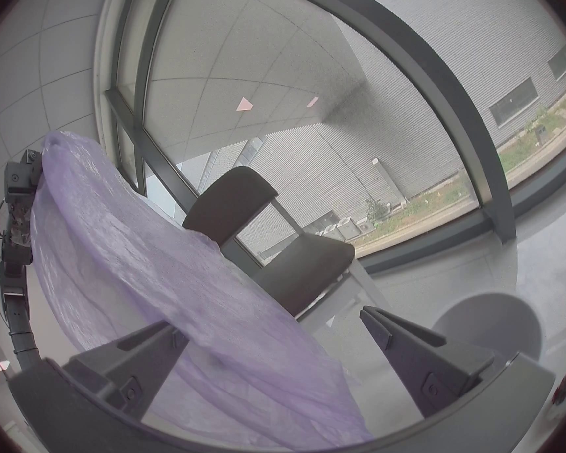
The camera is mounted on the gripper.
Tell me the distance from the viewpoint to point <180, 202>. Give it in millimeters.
1207 mm
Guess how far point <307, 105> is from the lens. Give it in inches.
23.2 in
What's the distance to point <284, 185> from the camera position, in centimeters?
87.2 cm
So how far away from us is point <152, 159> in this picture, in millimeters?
1179 mm
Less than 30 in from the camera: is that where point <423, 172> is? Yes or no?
yes
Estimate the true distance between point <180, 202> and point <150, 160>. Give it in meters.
0.497 m
